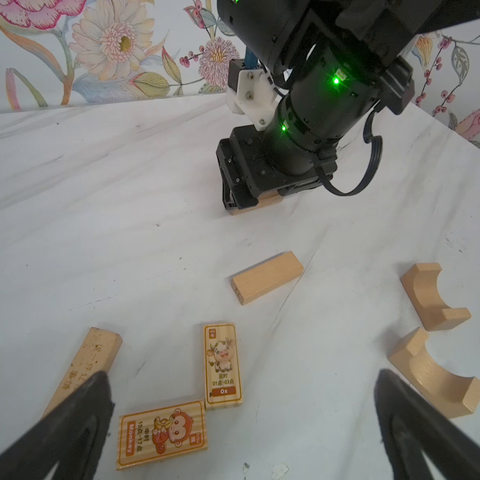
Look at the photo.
Relative to the end effector, the printed Monkey block at (161, 434) falls on the left.
Moving straight along its axis, the tool tip reaches the level of the printed Monkey block at (161, 434) after 2 inches.
The end-effector-frame vertical offset from the gripper line to the printed Monkey block at (161, 434) comes out to 5 inches down.
